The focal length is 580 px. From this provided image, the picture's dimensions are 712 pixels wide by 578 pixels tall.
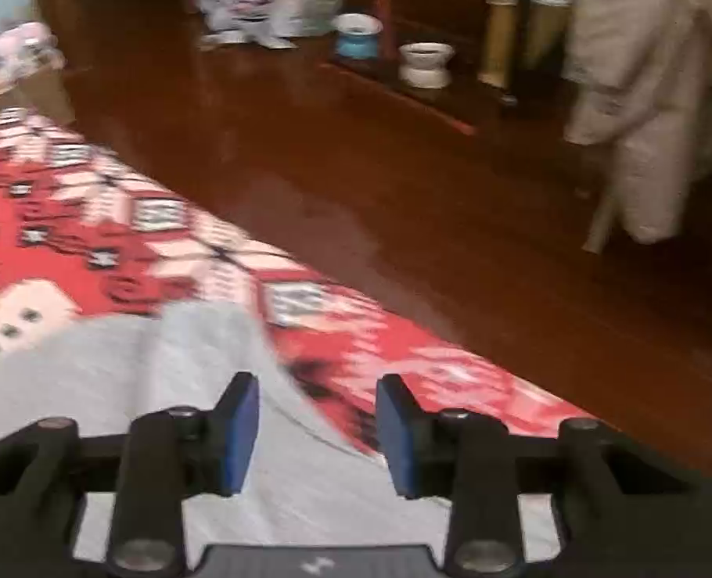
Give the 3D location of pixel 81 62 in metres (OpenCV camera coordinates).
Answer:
(-0.869, -0.715, 1.601)

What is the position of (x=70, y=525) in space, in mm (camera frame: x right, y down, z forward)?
(-35, 31, 63)

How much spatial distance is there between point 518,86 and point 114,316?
3.935 feet

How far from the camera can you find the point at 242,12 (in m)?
1.713

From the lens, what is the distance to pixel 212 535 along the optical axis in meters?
0.238

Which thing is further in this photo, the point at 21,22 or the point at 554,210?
the point at 21,22

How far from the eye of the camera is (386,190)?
121.4 centimetres

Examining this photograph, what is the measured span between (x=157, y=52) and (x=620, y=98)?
4.817 feet

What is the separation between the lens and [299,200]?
3.944ft

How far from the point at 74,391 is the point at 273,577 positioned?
28.0 cm

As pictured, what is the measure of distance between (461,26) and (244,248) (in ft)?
4.109

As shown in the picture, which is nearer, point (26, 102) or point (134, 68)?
point (26, 102)

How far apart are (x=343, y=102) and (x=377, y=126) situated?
0.143 metres

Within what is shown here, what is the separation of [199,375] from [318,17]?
5.148 ft

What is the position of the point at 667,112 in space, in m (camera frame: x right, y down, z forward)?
(0.443, -0.239, 0.707)

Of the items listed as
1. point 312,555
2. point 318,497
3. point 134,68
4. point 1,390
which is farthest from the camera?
point 134,68

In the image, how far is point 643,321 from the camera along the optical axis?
0.959 metres

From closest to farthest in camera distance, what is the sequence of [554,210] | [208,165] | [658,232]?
1. [658,232]
2. [554,210]
3. [208,165]

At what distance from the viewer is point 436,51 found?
140.8 cm

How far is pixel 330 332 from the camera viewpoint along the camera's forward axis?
1.093ft

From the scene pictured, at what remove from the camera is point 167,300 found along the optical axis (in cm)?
34.5

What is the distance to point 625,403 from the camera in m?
0.865

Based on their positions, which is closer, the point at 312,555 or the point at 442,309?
the point at 312,555
